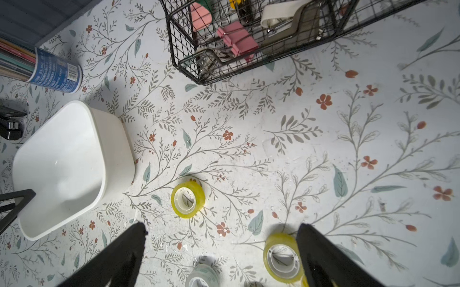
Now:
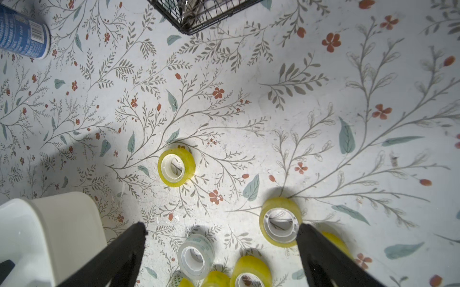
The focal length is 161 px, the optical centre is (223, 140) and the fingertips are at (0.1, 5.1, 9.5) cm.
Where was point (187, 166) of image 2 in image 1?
[198, 199]
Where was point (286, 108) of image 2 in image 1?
[287, 153]
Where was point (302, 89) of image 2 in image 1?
[301, 138]
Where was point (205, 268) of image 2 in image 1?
out of view
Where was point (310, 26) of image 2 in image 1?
[306, 87]
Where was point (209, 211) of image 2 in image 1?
[216, 242]
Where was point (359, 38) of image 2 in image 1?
[346, 100]
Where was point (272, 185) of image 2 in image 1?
[275, 221]
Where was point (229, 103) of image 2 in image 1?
[237, 145]
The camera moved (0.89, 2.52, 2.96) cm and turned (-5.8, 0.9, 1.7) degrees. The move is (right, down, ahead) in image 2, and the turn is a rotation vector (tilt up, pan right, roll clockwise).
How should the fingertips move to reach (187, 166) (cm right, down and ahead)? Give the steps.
Match in image 1: (198, 199)
Lens distortion: small, but non-square pixels can throw off triangulation
Depth by eye ≈ 20.8 cm
Right of the camera ≈ -4.6 cm
Down from the camera ≈ 3.2 cm
From the fingertips = (right, down, depth) - fingertips = (-4.6, 3.2, 20.8) - (0.1, 5.1, 9.5) = (-4.7, -1.9, 11.3) cm
Would the fingertips close on that exact spot? no
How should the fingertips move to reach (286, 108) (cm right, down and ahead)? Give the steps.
Match in image 1: (287, 153)
Lens distortion: small, but non-square pixels can throw off triangulation
Depth by eye ≈ 18.1 cm
Right of the camera ≈ 7.1 cm
Down from the camera ≈ -3.3 cm
From the fingertips = (right, down, depth) - fingertips = (7.1, -3.3, 18.1) - (0.1, 5.1, 9.5) = (7.0, -8.4, 8.6) cm
Would the fingertips close on that exact spot? no
